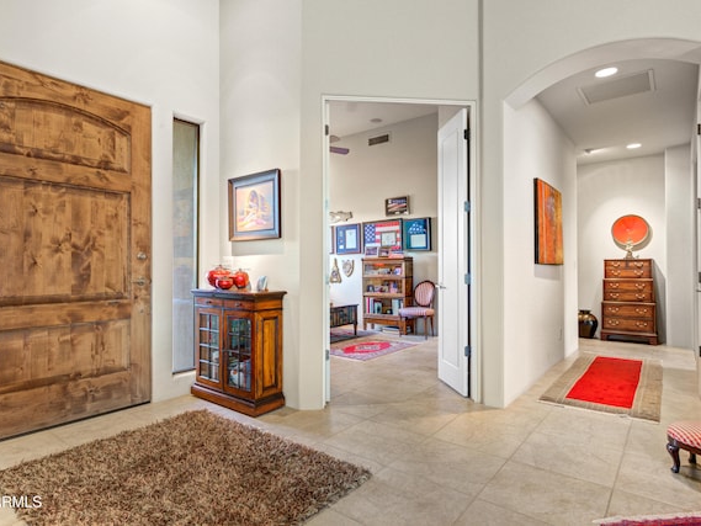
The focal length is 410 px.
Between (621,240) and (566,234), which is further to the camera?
(621,240)

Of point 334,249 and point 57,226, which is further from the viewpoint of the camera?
point 334,249

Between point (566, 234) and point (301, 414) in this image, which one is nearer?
point (301, 414)

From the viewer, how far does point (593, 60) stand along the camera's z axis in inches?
121

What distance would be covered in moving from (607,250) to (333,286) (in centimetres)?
499

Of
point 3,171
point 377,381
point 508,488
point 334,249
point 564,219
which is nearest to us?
point 508,488

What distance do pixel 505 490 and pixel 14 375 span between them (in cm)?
324

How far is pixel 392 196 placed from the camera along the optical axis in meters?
7.62

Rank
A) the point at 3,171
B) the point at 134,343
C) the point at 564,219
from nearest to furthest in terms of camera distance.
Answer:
the point at 3,171 → the point at 134,343 → the point at 564,219

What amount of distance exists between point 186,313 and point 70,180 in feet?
4.93

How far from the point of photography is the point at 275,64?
11.7 ft

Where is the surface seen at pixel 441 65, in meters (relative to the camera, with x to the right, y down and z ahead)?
(0.78, -1.68, 3.50)

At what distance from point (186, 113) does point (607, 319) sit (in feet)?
22.0

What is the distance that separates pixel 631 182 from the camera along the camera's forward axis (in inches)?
267

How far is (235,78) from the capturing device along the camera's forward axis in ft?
12.9

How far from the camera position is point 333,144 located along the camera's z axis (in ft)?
27.6

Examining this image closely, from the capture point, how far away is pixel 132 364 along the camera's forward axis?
3428 millimetres

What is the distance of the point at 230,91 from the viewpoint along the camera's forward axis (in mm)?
3999

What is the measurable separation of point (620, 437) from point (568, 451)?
0.52m

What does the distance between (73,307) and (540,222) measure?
4275 mm

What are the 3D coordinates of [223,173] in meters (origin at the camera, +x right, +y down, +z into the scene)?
(-1.27, -0.90, 4.10)

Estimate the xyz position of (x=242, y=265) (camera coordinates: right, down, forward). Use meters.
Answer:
(-1.03, 0.02, 3.88)

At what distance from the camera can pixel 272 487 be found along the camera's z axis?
2132 mm
